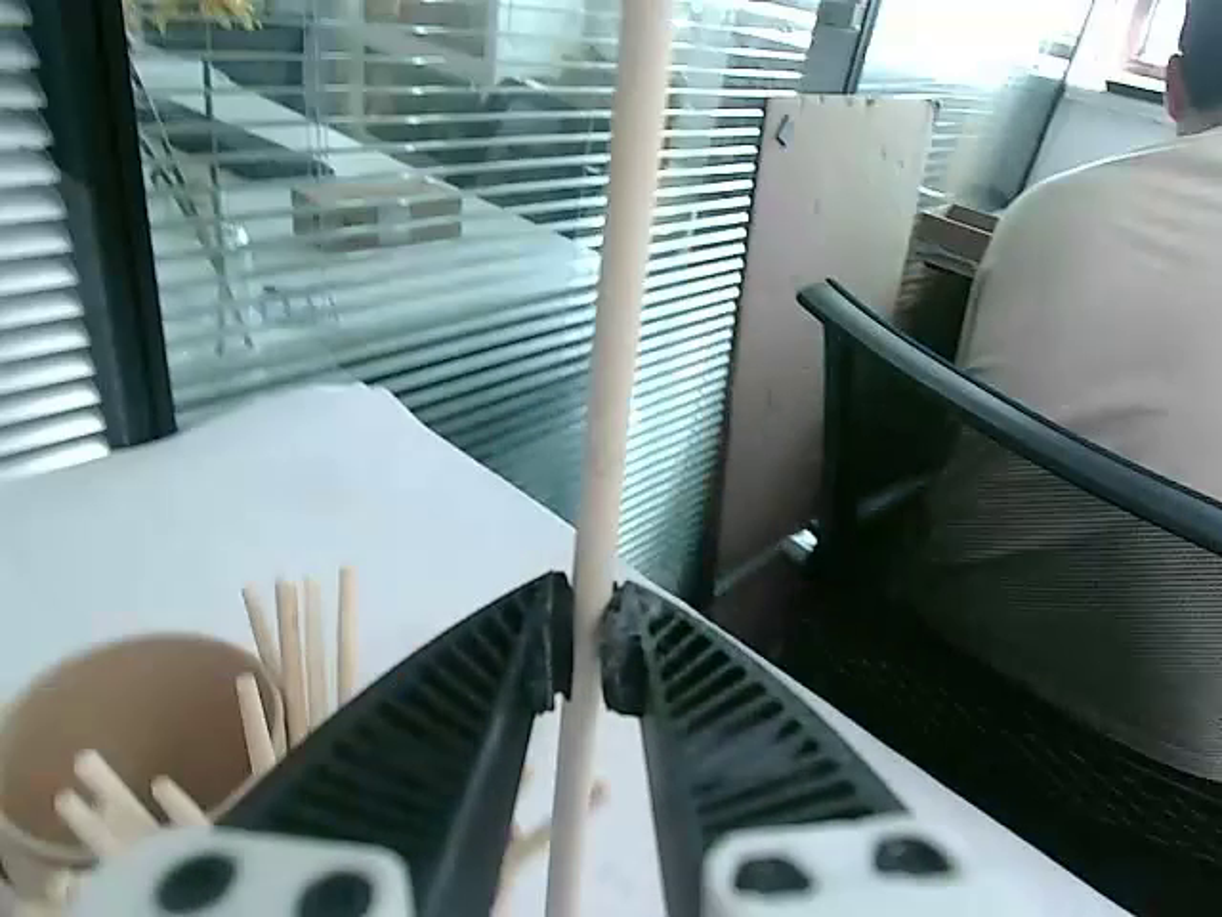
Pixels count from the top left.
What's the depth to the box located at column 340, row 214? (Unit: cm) 73.7 cm.
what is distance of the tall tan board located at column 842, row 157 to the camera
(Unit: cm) 121.9 cm.
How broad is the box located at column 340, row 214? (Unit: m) 0.055 m.
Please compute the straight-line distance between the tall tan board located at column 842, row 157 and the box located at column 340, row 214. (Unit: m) 0.767 m.
